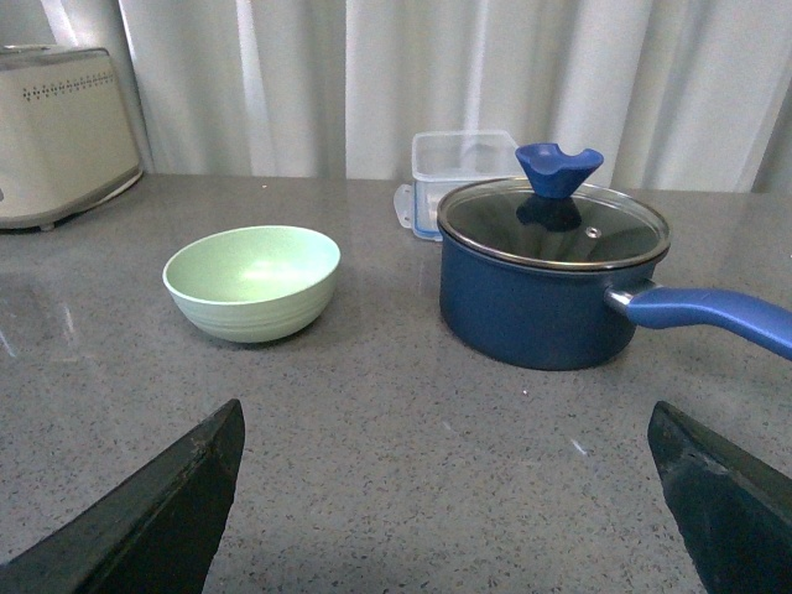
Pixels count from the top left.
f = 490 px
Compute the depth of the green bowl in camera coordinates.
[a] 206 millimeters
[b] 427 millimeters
b

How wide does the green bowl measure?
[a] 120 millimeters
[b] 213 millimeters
a

